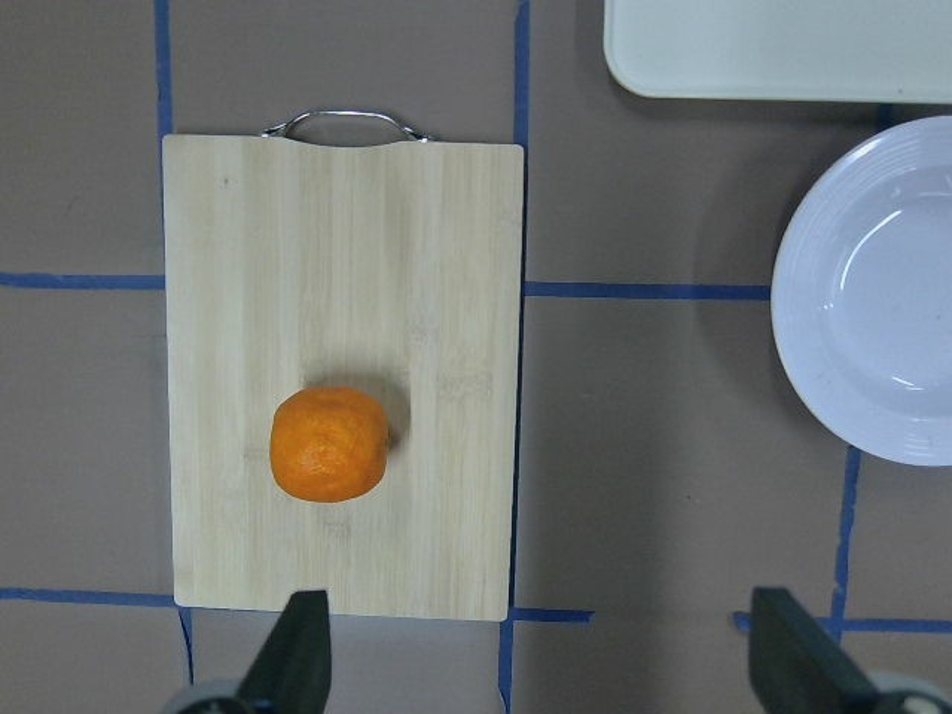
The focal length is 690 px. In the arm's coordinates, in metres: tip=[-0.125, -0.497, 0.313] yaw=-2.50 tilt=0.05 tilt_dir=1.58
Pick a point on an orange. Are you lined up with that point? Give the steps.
Orange: at (329, 430)
Spot straight below the gripper: (511, 376)
Error right in the picture ~ -0.111 m
Error up in the picture ~ -0.022 m
Picture right, in the arm's axes = (cos(yaw), sin(yaw)) = (cos(-2.50), sin(-2.50)) = (-0.801, -0.598)
Picture up, in the arm's axes = (-sin(yaw), cos(yaw)) = (0.598, -0.801)
Move = error right * picture right + error up * picture up = -0.111 * (-0.801, -0.598) + (-0.022) * (0.598, -0.801) = (0.076, 0.084) m
New position = tip + move = (-0.125, -0.497) + (0.076, 0.084) = (-0.049, -0.413) m
Length of the move = sqrt(0.076**2 + 0.084**2) = 0.113 m
Lined up (within 0.02 m)? 0.113 >= 0.02, so no
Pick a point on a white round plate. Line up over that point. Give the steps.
White round plate: at (860, 293)
Spot straight below the gripper: (511, 376)
Error right in the picture ~ 0.236 m
Error up in the picture ~ 0.054 m
Picture right, in the arm's axes = (cos(yaw), sin(yaw)) = (cos(-2.50), sin(-2.50)) = (-0.801, -0.598)
Picture up, in the arm's axes = (-sin(yaw), cos(yaw)) = (0.598, -0.801)
Move = error right * picture right + error up * picture up = 0.236 * (-0.801, -0.598) + 0.054 * (0.598, -0.801) = (-0.157, -0.184) m
New position = tip + move = (-0.125, -0.497) + (-0.157, -0.184) = (-0.282, -0.681) m
Length of the move = sqrt((-0.157)**2 + (-0.184)**2) = 0.242 m
Lined up to begin with (within 0.02 m)? 0.242 >= 0.02, so no
